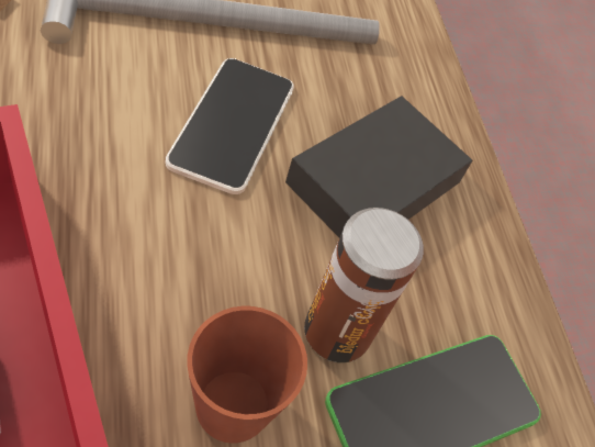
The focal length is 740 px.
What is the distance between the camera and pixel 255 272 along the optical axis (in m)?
0.589

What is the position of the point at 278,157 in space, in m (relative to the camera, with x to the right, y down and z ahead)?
(-0.017, -0.059, 0.659)

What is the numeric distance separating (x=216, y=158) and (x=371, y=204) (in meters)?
0.139

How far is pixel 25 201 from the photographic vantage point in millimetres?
500

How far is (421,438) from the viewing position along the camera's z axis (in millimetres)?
528

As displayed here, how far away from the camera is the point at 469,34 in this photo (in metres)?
2.160

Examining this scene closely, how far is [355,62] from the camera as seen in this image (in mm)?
748

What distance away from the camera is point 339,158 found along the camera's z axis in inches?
24.58

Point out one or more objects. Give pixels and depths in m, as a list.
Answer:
- phone (429, 411): 0.541 m
- cup (244, 371): 0.535 m
- can (362, 283): 0.462 m

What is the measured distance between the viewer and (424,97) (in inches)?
29.08

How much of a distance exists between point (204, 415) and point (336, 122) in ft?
1.059

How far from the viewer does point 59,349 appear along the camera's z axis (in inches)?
17.67

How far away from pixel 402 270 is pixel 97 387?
224 mm

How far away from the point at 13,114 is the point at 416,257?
30.3cm

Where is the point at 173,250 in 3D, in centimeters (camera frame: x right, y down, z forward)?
(-9.6, 2.1, 58.7)
